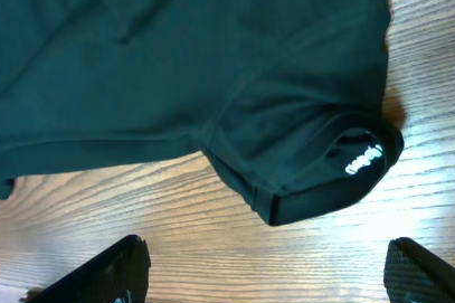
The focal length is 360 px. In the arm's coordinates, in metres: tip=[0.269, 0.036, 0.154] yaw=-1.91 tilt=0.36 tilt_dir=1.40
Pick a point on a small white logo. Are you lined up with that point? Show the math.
Small white logo: at (372, 152)
Spot straight below the gripper: (356, 65)
Gap right in the image ~ 0.019 m
Gap up in the image ~ -0.053 m
Image right, in the arm's axes = (cos(yaw), sin(yaw)) = (cos(-1.91), sin(-1.91)) = (-0.333, -0.943)
Image up, in the arm's axes = (-sin(yaw), cos(yaw)) = (0.943, -0.333)
Move = gap right * image right + gap up * image up = 0.019 * (-0.333, -0.943) + (-0.053) * (0.943, -0.333) = (-0.056, 0.000) m
Goal = tip + move = (0.269, 0.036) + (-0.056, 0.000) = (0.213, 0.036) m
Distance to move = sqrt((-0.056)**2 + 0.000**2) = 0.056 m
Lined up (within 0.02 m)? 0.056 >= 0.02, so no
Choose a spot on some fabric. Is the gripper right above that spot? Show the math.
Fabric: at (126, 41)
Spot straight below the gripper: (356, 65)
Gap right in the image ~ -0.176 m
Gap up in the image ~ -0.002 m
Image right, in the arm's axes = (cos(yaw), sin(yaw)) = (cos(-1.91), sin(-1.91)) = (-0.333, -0.943)
Image up, in the arm's axes = (-sin(yaw), cos(yaw)) = (0.943, -0.333)
Move = gap right * image right + gap up * image up = -0.176 * (-0.333, -0.943) + (-0.002) * (0.943, -0.333) = (0.057, 0.167) m
Goal = tip + move = (0.269, 0.036) + (0.057, 0.167) = (0.326, 0.203) m
Distance to move = sqrt(0.057**2 + 0.167**2) = 0.176 m
Lined up (within 0.02 m)? 0.176 >= 0.02, so no
